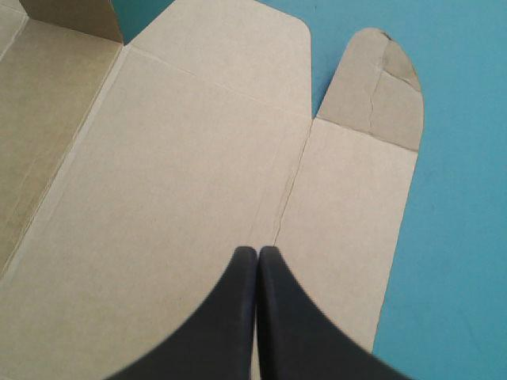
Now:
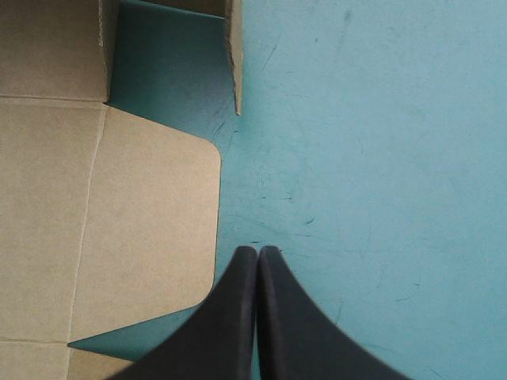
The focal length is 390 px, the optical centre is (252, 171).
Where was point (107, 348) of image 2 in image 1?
out of view
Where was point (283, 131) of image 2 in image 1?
hidden
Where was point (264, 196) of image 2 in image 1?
hidden
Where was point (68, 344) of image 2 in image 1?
out of view
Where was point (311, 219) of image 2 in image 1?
hidden
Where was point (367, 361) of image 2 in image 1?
on the gripper
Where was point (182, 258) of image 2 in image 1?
out of view
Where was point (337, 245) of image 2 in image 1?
out of view
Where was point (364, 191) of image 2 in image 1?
hidden
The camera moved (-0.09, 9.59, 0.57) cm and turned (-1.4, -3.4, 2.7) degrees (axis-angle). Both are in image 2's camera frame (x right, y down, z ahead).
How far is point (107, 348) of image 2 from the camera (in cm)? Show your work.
Match in image 1: out of view, so can't triangulate
Estimated depth ~ 26.5 cm
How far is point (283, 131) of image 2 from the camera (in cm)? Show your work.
Match in image 1: hidden, so can't triangulate
Estimated depth ~ 31.4 cm
